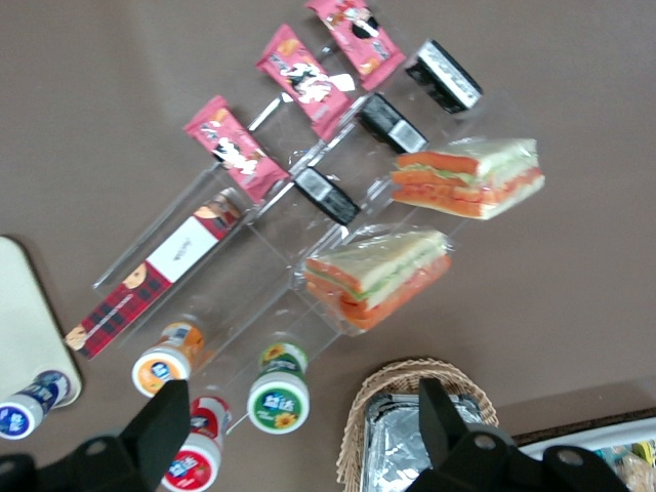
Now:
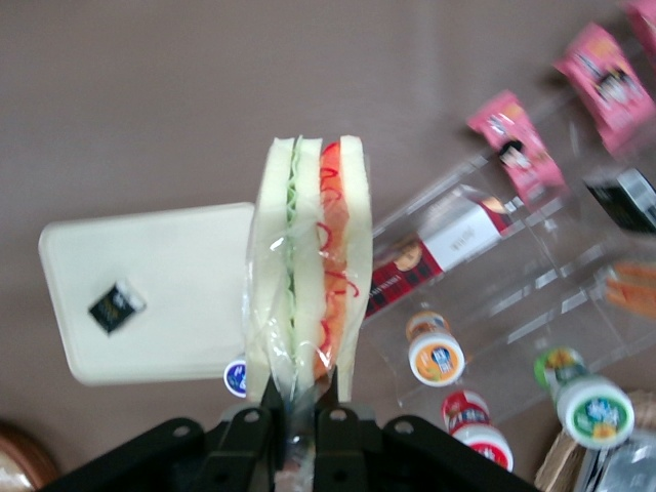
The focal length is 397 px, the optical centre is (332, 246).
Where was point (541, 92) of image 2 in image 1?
[269, 91]
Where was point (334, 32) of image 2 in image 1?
[47, 45]
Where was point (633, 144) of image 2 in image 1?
[357, 133]
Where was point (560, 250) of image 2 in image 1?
[318, 240]
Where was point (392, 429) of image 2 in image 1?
on the gripper
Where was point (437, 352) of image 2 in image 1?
[156, 367]
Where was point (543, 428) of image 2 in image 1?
[341, 406]
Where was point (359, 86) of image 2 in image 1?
[88, 101]
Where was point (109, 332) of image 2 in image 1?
out of view
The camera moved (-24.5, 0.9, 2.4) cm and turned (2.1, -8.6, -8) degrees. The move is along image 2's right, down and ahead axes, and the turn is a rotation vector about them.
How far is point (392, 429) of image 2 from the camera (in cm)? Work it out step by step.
Same point in image 1: it moves with the camera, so can't triangulate
Depth ~ 10.2 cm
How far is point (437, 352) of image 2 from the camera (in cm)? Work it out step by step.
Same point in image 1: (156, 367)
Lens distortion: small
With the camera's turn undone = (156, 367) rotated by (-2.1, 8.6, 8) degrees = (207, 355)
Shift in x = 207 - 437 = -230 px
Pixels from centre = 207 - 332 = -125 px
Depth = (focal length * move right - pixels from centre * move ahead) / shift = (397 * (-24.5) - (-125) * 2.4) / (-230) = (-9726.5 - (-300)) / (-230) = -9426.5 / (-230) = 41.0 cm
